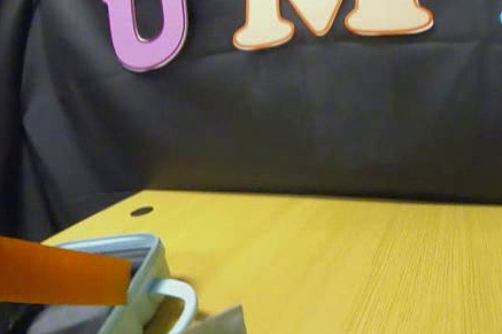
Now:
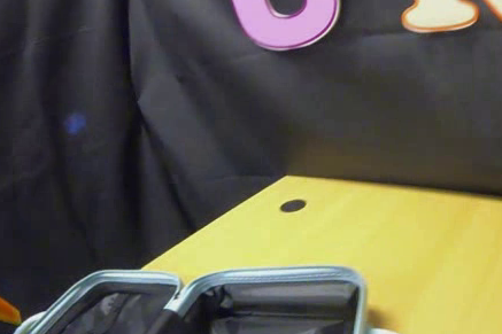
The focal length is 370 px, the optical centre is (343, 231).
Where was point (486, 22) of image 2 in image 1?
[301, 37]
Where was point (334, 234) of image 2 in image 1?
[169, 230]
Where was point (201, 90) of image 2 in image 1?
[76, 110]
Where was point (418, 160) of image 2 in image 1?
[246, 165]
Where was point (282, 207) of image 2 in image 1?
[132, 212]
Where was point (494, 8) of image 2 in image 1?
[308, 24]
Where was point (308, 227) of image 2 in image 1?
[148, 226]
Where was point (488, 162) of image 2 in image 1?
[304, 162]
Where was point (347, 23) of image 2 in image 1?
[193, 45]
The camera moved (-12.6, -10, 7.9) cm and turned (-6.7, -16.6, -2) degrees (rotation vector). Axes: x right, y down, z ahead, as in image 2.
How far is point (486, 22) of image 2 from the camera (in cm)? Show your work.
Same point in image 1: (301, 37)
Lens distortion: too large to triangulate
Estimated depth ~ 49.0 cm
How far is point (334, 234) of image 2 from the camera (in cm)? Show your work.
Same point in image 1: (169, 230)
Lens distortion: too large to triangulate
Estimated depth ~ 64.7 cm
